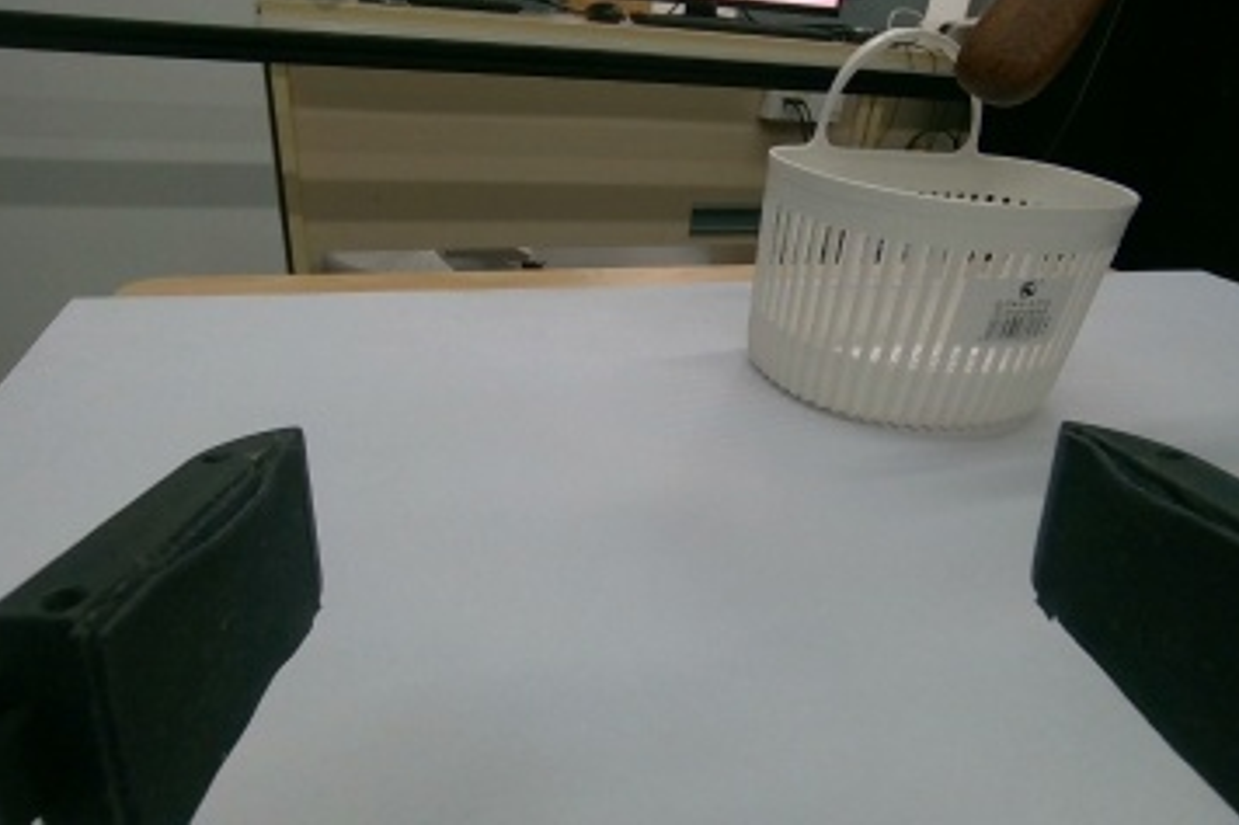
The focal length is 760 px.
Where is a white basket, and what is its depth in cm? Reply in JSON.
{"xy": [934, 255], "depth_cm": 28.9}
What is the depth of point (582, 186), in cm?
150.0
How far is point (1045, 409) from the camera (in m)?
0.362
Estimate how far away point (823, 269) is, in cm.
31.6
